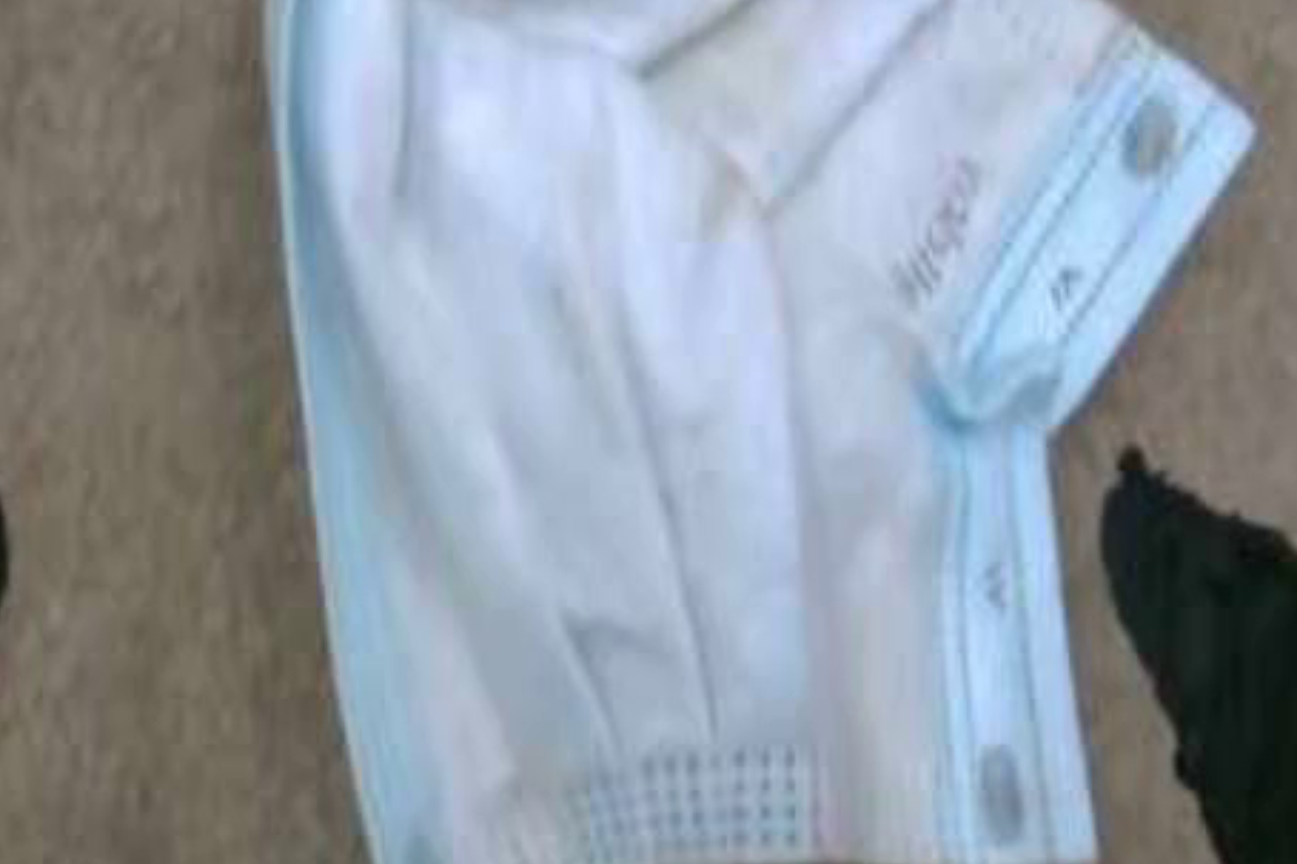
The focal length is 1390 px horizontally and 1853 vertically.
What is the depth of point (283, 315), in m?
0.165
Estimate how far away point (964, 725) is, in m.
0.155
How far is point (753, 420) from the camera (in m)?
0.153
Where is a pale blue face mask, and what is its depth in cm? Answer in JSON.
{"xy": [679, 340], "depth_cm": 15.4}
